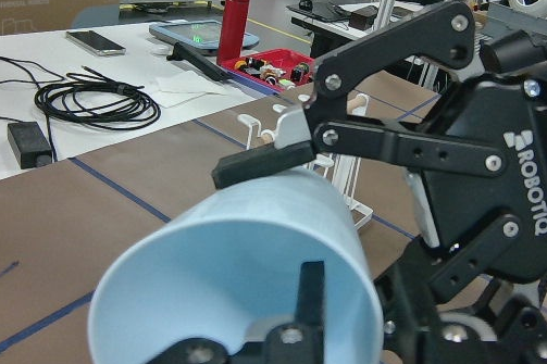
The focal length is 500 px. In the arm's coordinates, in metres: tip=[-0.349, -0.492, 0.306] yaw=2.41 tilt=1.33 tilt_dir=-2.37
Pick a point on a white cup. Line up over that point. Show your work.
White cup: at (214, 276)
Going straight down, the gripper lands at: (363, 307)
Error right in the image ≈ -0.050 m
Error up in the image ≈ 0.021 m
Image right, in the arm's axes = (cos(yaw), sin(yaw)) = (cos(2.41), sin(2.41)) = (-0.744, 0.668)
Image up, in the arm's axes = (-sin(yaw), cos(yaw)) = (-0.668, -0.744)
Move = error right × image right + error up × image up = -0.050 × (-0.744, 0.668) + 0.021 × (-0.668, -0.744) = (0.023, -0.049) m
New position = tip + move = (-0.349, -0.492) + (0.023, -0.049) = (-0.326, -0.541) m
Distance to move = √(0.023² + (-0.049)²) = 0.054 m
Already lined up (within 0.02 m)? 0.054 ≥ 0.02, so no
